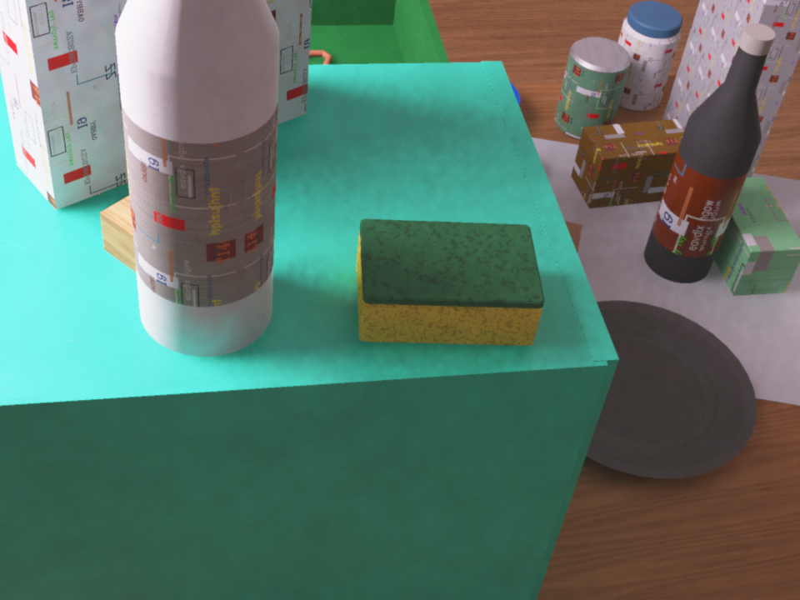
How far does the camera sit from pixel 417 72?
2.854 ft

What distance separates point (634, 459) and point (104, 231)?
603 millimetres

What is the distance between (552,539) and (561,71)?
220.8 cm

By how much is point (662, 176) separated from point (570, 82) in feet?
0.547

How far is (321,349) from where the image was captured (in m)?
0.666

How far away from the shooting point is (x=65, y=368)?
63.8 cm

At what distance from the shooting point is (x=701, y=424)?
115.3cm

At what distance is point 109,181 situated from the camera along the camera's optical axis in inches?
29.12

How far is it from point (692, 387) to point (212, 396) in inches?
26.74

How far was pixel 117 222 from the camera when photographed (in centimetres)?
68.1

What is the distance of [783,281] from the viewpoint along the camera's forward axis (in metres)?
1.292

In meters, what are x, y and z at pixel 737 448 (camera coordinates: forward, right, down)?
(1.122, 0.324, 0.143)

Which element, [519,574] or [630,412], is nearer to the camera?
[519,574]

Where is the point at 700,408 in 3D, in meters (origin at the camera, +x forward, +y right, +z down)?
(1.169, 0.300, 0.109)

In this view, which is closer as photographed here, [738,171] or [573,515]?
[573,515]

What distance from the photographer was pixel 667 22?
145.0 centimetres

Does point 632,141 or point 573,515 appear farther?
point 632,141
